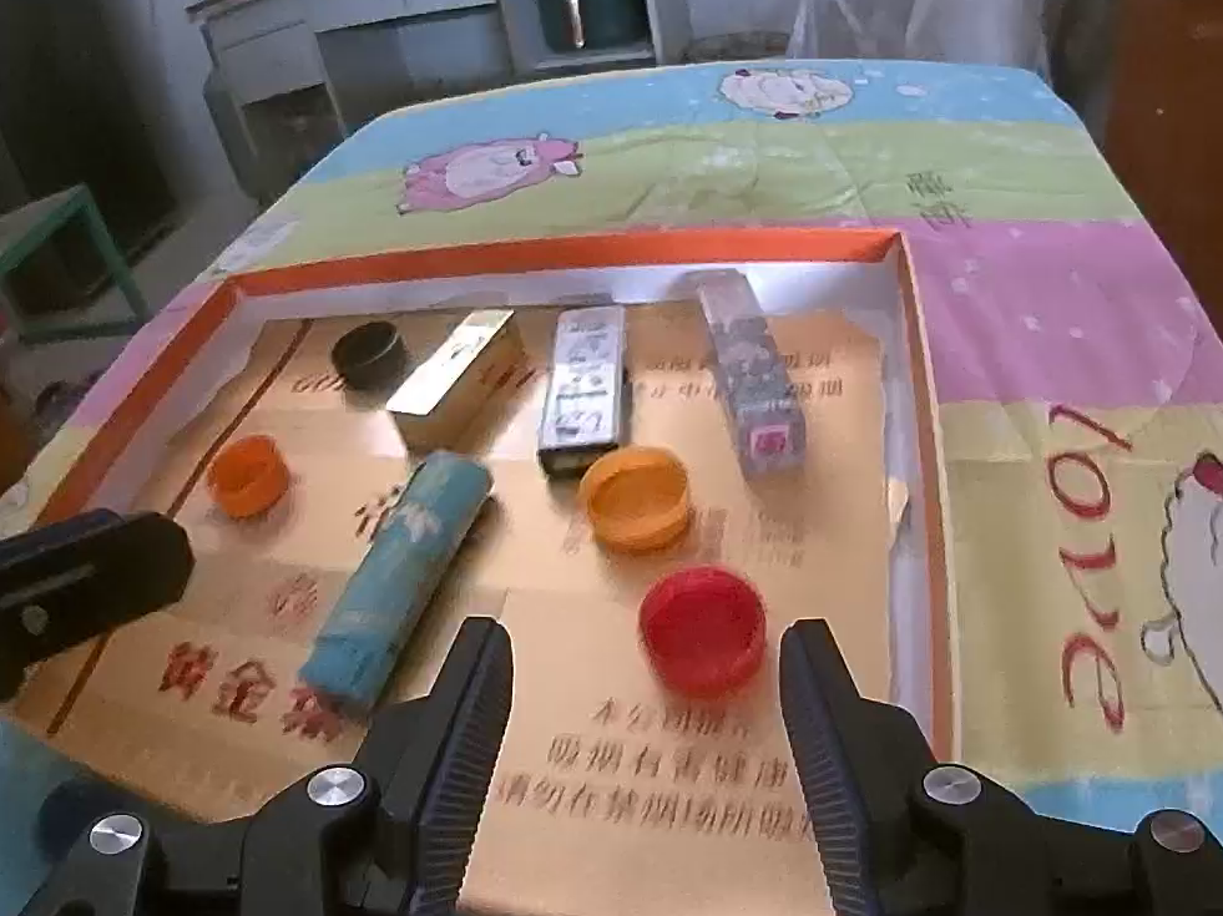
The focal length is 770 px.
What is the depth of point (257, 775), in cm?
17.3
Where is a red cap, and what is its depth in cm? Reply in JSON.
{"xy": [702, 626], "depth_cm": 17.8}
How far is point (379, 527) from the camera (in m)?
0.230
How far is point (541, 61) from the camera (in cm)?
159.4
